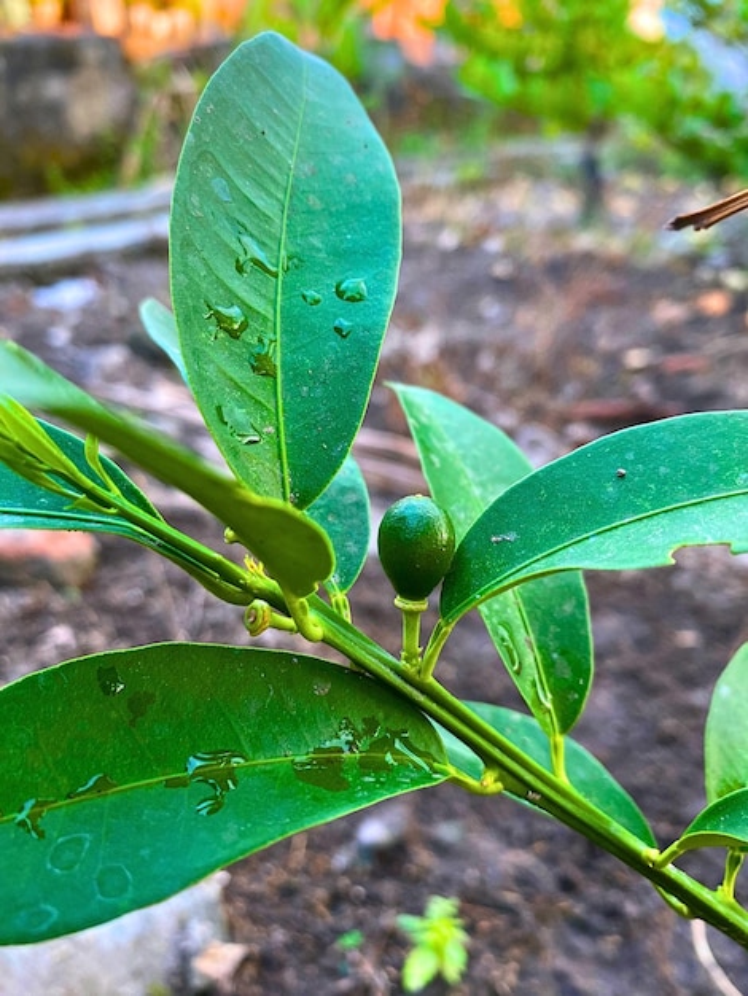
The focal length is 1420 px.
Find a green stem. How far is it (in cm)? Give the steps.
Pixel: (185, 551)
Endpoints: (78, 482), (263, 595)
Apparent size = sqrt((263 - 78)^2 + (595 - 482)^2) = 217 px
Physical size: about 3.1 cm
Depth = focal length * physical size / apparent size = 1420 * 3.1 / 217 = 20.3 cm
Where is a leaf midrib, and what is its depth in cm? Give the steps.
Pixel: (280, 288)
Endpoints: (284, 498), (303, 59)
Apparent size = sqrt((303 - 284)^2 + (498 - 59)^2) = 439 px
Physical size: about 6.9 cm
Depth = focal length * physical size / apparent size = 1420 * 6.9 / 439 = 22.3 cm
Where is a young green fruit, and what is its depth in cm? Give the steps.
Pixel: (416, 546)
Endpoints: (414, 600), (417, 495)
Apparent size = sqrt((417 - 414)^2 + (600 - 495)^2) = 105 px
Physical size: about 1.6 cm
Depth = focal length * physical size / apparent size = 1420 * 1.6 / 105 = 21.6 cm
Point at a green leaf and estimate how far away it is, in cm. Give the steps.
Pixel: (282, 263)
Endpoints: (279, 37), (285, 498)
Apparent size = sqrt((285 - 279)^2 + (498 - 37)^2) = 461 px
Physical size: about 7.4 cm
Depth = focal length * physical size / apparent size = 1420 * 7.4 / 461 = 22.8 cm
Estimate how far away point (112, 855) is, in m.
0.193
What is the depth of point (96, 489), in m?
0.198
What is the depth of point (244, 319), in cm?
22.4
